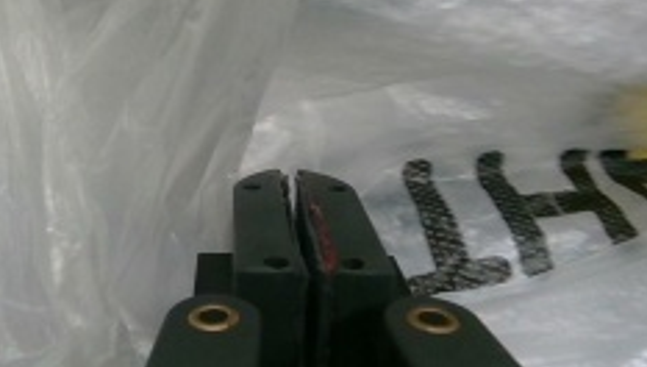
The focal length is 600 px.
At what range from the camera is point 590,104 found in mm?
155

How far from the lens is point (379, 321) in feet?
0.249

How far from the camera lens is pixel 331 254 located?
7.8 centimetres

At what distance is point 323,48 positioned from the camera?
14.8 cm

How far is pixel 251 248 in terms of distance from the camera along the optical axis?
0.255 ft

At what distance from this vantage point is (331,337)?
75 mm

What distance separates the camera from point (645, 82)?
161mm

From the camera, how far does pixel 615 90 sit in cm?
15.9

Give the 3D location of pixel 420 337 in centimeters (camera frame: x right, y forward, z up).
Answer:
(1.0, 6.7, -1.7)

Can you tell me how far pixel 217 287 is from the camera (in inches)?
3.20
